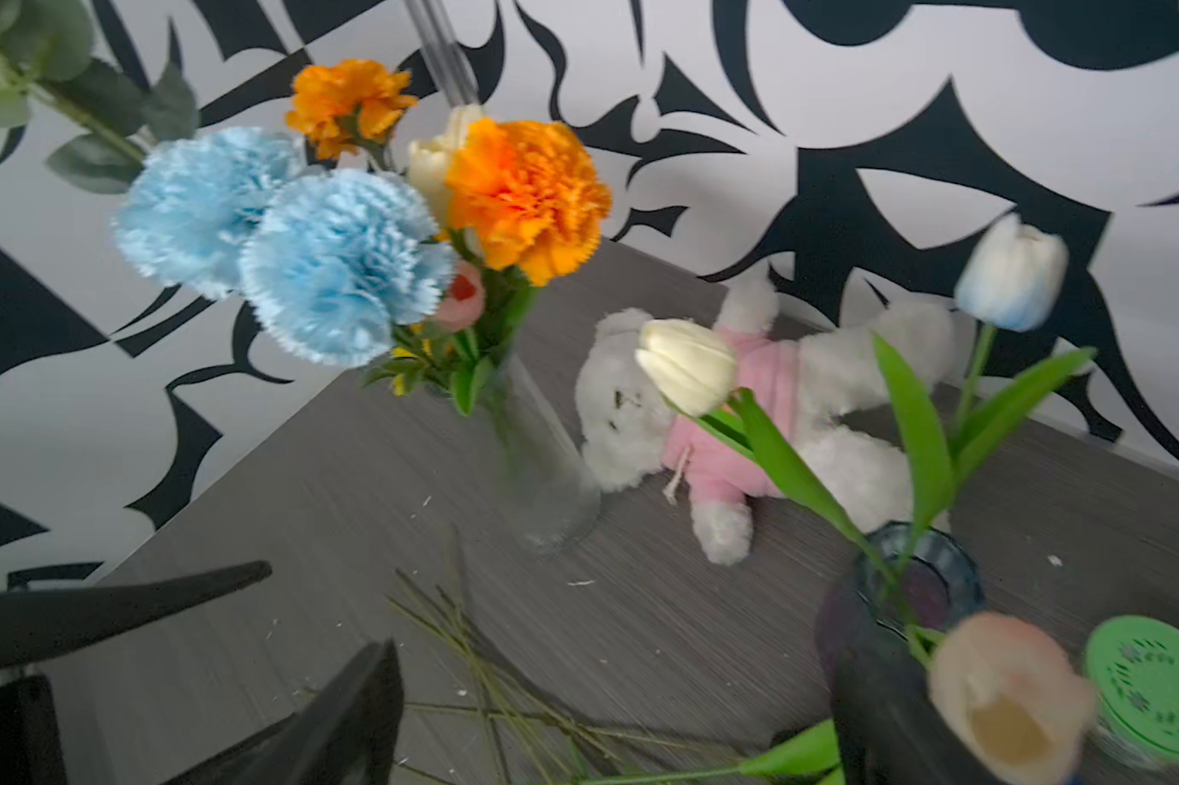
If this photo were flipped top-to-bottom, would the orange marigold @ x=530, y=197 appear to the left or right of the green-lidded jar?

Left

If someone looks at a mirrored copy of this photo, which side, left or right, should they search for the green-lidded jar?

Left

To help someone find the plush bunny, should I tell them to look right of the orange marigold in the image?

Yes

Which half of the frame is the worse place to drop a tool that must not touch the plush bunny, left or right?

Right

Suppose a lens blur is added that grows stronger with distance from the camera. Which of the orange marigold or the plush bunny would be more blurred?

The plush bunny

